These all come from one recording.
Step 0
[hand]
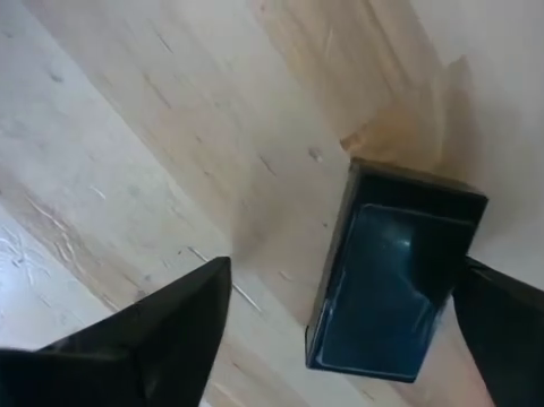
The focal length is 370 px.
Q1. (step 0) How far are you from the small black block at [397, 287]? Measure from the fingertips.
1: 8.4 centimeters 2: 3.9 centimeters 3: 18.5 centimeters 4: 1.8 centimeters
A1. 4: 1.8 centimeters

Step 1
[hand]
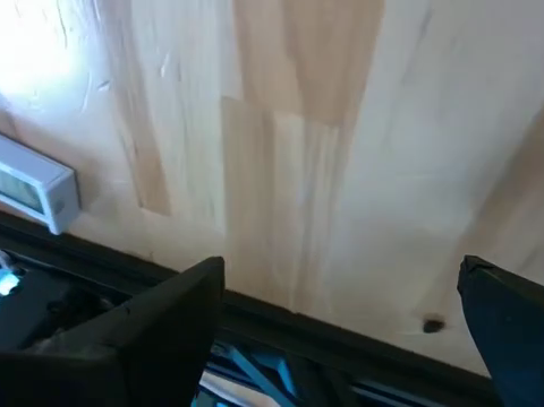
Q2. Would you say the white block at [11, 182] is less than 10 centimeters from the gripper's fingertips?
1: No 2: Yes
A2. 1: No

